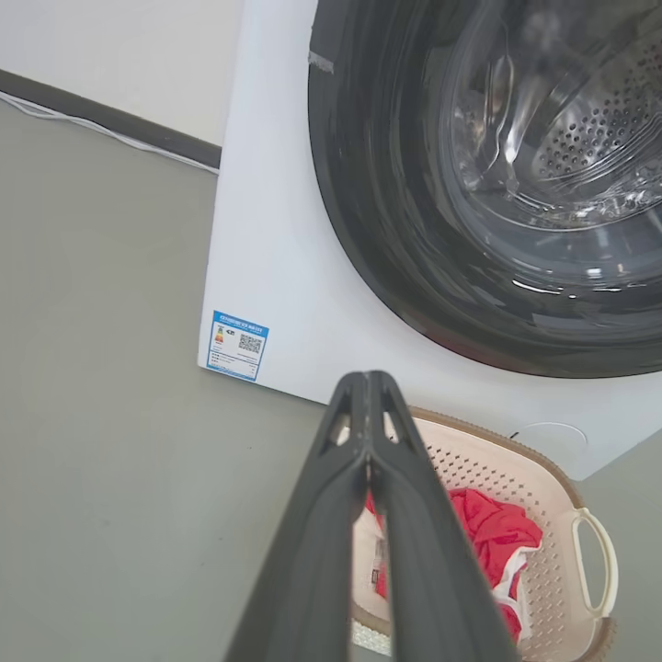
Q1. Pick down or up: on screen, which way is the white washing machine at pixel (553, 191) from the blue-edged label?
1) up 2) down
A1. 1

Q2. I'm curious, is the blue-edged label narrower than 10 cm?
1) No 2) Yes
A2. 2

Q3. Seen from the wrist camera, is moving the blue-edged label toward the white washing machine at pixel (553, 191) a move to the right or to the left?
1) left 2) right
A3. 2

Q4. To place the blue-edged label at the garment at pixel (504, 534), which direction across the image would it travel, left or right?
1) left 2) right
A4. 2

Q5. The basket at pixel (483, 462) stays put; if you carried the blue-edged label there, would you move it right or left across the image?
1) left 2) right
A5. 2

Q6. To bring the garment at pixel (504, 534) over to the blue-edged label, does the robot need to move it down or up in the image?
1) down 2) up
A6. 2

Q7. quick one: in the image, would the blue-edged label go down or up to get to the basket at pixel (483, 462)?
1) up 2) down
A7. 2

